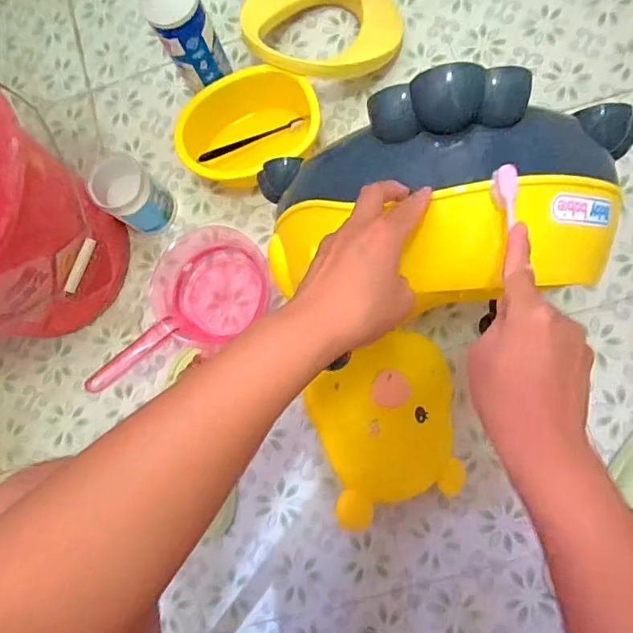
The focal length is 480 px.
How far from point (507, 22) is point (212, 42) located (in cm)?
47.9

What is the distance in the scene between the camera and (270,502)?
704 millimetres

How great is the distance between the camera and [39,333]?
27.60 inches

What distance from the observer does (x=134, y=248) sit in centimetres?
80.0

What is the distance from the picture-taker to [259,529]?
0.702m

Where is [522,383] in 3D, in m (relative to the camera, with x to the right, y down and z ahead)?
(0.114, 0.037, 0.265)

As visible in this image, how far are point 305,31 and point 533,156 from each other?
1.783ft

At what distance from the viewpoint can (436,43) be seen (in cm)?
78.6

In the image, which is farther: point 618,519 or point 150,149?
point 150,149

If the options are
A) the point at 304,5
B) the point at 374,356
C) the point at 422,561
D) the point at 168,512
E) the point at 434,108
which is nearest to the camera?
the point at 168,512

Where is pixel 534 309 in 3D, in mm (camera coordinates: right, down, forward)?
(127, -4, 280)

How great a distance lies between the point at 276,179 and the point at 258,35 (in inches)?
13.09

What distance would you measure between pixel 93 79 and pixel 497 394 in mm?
892

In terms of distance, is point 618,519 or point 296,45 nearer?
point 618,519

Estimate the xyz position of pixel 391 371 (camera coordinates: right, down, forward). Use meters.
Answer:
(0.097, 0.071, 0.617)

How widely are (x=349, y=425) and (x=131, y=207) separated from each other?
0.442 m

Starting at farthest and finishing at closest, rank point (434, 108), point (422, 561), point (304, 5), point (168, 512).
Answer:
point (304, 5)
point (422, 561)
point (434, 108)
point (168, 512)

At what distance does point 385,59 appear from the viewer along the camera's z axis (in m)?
0.773

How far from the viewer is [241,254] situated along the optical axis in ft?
2.406

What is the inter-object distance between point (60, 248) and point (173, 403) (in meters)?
0.455

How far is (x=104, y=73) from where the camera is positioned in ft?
2.783

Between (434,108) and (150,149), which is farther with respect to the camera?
(150,149)

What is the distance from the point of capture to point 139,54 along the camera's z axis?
845 mm
